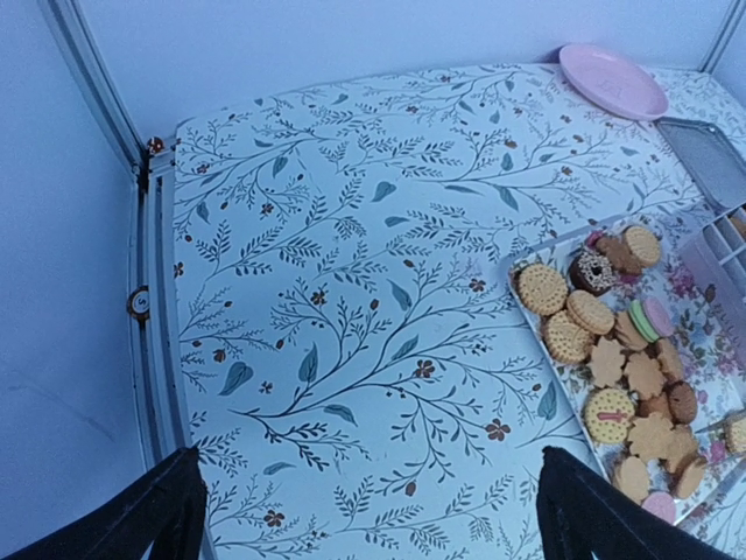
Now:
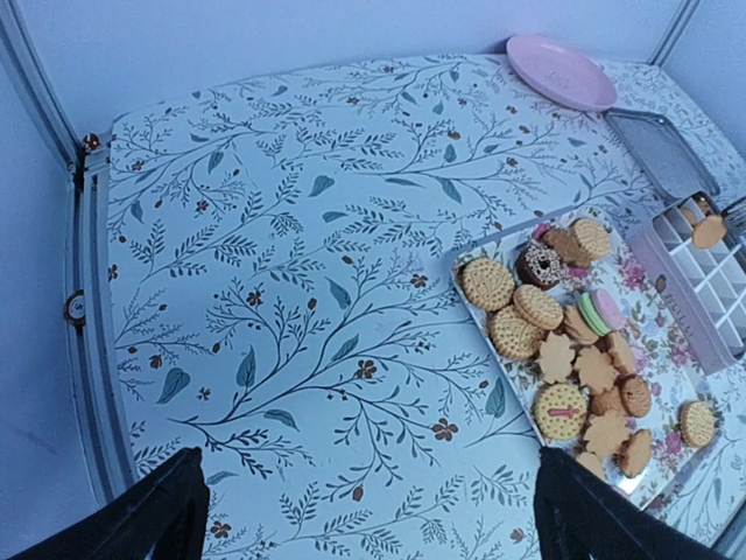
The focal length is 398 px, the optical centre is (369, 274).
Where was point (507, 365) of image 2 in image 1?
[559, 369]
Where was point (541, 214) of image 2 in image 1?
[595, 222]
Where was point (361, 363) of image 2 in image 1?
[420, 363]
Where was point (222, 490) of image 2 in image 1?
[278, 480]
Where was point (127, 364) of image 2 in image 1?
[191, 357]
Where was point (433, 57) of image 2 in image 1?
[488, 67]
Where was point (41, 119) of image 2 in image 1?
[106, 122]
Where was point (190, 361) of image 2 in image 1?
[254, 355]
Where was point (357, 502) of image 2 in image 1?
[409, 497]
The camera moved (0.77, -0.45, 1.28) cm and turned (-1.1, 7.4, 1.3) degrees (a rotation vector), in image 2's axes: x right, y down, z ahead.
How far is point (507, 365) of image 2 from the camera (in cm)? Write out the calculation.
Match in image 1: (559, 369)
Lens distortion: too large to triangulate
Depth by eye ≈ 30.5 cm
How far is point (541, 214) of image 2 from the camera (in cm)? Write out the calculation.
Match in image 1: (595, 222)
Lens distortion: too large to triangulate
Depth by eye ≈ 39.2 cm
